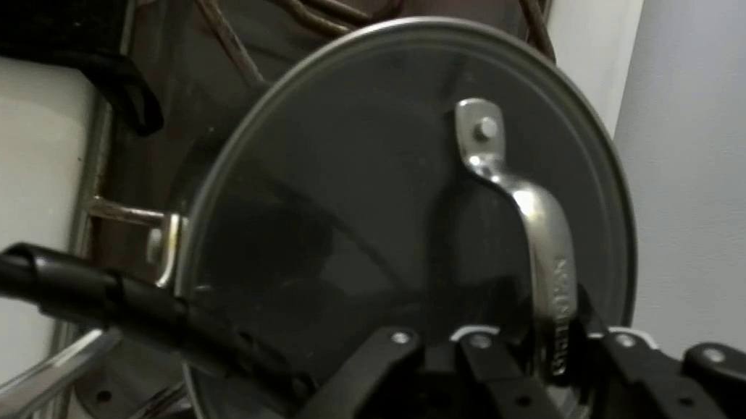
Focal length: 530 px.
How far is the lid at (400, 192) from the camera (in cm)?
16.8
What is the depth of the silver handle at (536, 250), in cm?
15.7
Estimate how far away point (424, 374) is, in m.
0.112
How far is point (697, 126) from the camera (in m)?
0.339
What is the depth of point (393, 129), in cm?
16.1
